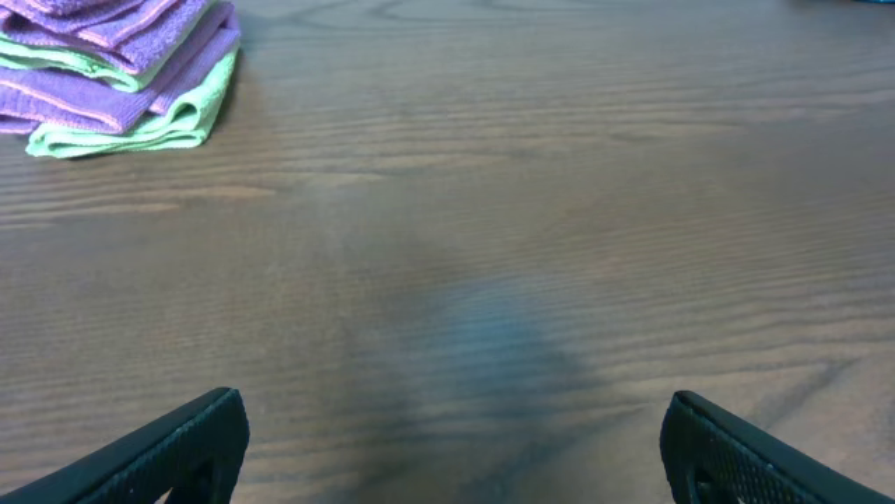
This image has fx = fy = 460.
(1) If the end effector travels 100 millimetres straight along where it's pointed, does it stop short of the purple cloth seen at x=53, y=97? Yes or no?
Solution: yes
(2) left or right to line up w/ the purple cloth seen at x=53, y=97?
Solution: left
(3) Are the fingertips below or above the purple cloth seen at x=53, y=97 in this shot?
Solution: below
